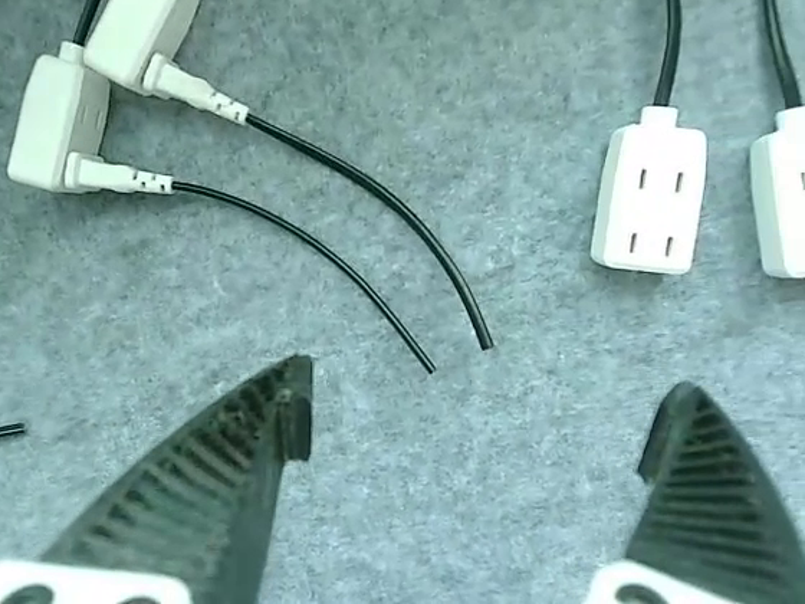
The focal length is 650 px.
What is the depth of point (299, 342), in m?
0.265
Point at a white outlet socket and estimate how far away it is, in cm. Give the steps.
Pixel: (650, 199)
Opposite edges: (639, 271), (664, 107)
Apparent span = sqrt((664 - 639)^2 + (271 - 107)^2) = 166 px
Actual span ≈ 5.7 cm
Distance = focal length * actual span / apparent span = 650 * 5.7 / 166 = 22.3 cm
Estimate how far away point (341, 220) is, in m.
0.257
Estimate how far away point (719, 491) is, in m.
0.089
